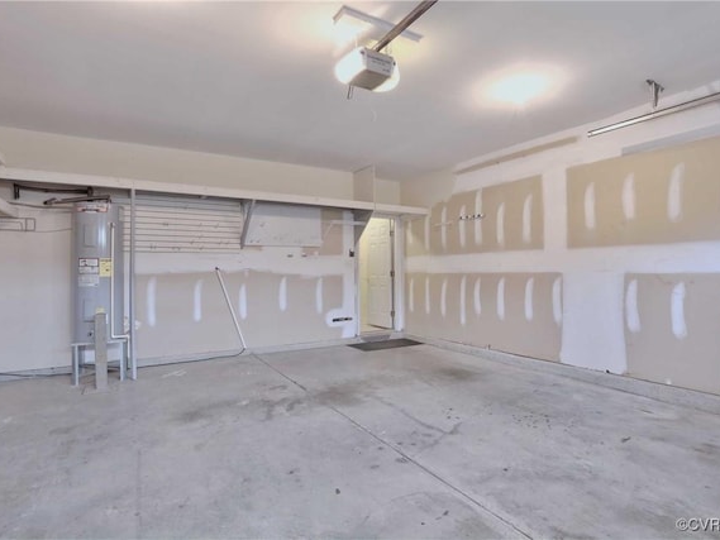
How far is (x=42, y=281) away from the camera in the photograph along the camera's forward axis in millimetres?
4244

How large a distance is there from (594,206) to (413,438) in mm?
3149

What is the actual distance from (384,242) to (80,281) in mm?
4662

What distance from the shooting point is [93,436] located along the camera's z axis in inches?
106

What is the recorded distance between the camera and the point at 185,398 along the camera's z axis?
139 inches

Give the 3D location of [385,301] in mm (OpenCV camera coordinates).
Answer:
(456, 581, 7182)

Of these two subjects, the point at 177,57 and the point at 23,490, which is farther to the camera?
the point at 177,57

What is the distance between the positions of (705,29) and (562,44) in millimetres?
871

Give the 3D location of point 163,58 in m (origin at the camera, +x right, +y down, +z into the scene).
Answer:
(-1.45, -1.56, 2.85)

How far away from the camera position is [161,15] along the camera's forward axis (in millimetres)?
2353

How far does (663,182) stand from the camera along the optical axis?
3650 millimetres

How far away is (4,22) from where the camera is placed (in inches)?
94.2

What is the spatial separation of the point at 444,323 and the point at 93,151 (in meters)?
5.19

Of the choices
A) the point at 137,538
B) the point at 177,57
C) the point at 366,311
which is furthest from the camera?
the point at 366,311

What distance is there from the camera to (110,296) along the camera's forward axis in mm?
4190

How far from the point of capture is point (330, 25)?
8.17 feet

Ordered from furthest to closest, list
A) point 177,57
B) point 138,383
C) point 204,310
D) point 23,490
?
1. point 204,310
2. point 138,383
3. point 177,57
4. point 23,490

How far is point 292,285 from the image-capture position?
5.80m

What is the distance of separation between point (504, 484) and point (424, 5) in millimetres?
2654

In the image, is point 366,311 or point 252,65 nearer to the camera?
point 252,65

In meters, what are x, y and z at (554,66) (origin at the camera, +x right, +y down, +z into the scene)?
(1.50, -1.57, 3.05)

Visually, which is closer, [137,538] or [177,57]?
[137,538]

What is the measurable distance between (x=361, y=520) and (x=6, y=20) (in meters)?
3.55
